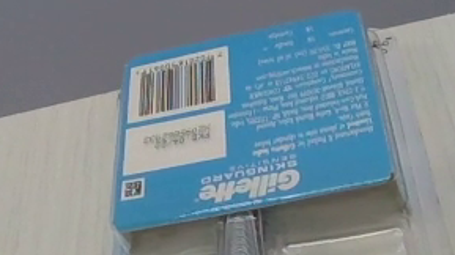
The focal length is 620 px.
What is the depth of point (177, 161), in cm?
18.1
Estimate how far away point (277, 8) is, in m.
0.32
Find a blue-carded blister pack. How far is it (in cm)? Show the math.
Location: (252, 120)
Edge pixels: (118, 146), (377, 94)
Apparent size = sqrt((377 - 118)^2 + (146 - 94)^2) = 264 px
Physical size ≈ 7.9 cm
Distance from the camera = focal length * physical size / apparent size = 620 * 7.9 / 264 = 18.6 cm
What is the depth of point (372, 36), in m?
0.22
